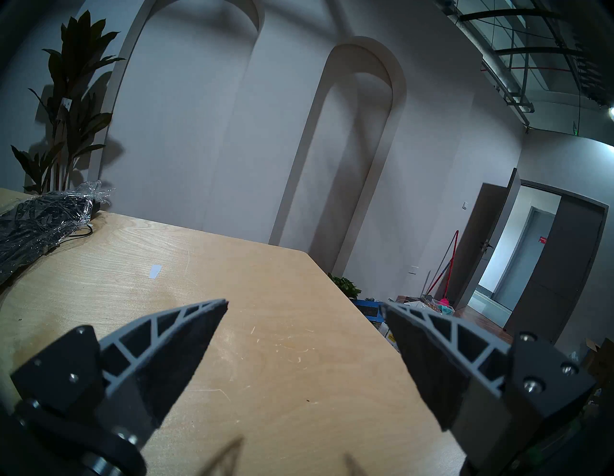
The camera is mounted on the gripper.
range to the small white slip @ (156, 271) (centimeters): 34.8
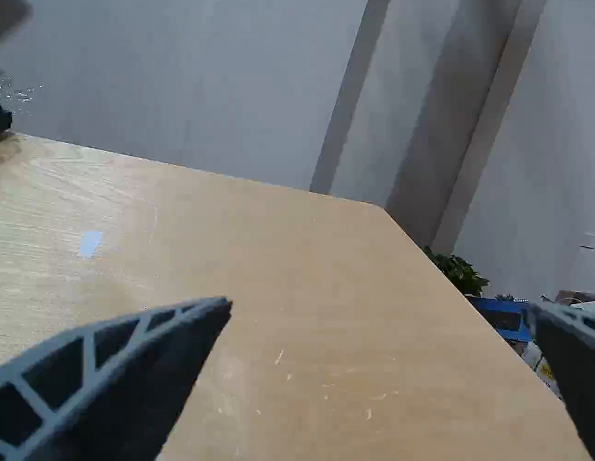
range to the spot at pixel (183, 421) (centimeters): 25.2
